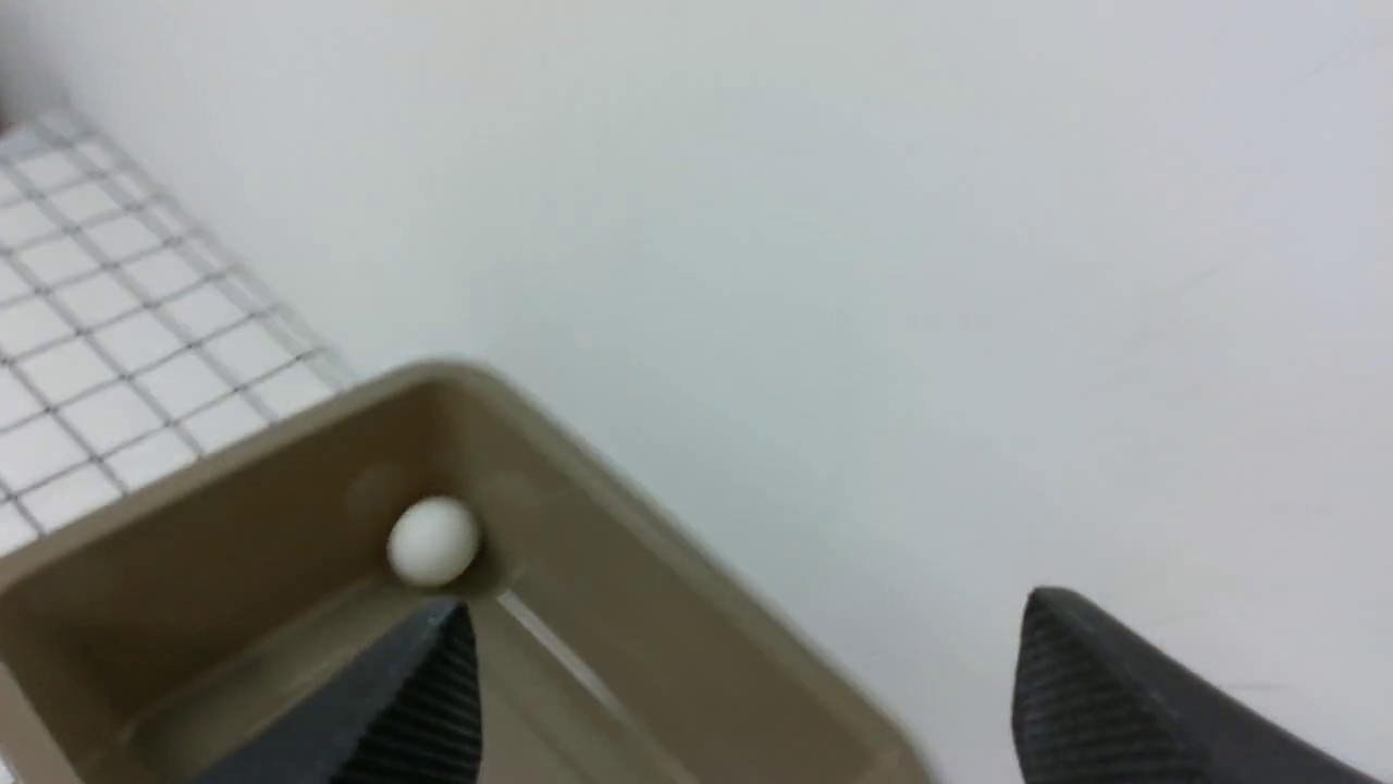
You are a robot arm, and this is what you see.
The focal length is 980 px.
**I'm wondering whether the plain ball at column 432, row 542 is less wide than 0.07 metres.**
yes

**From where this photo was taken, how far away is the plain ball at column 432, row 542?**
494 millimetres

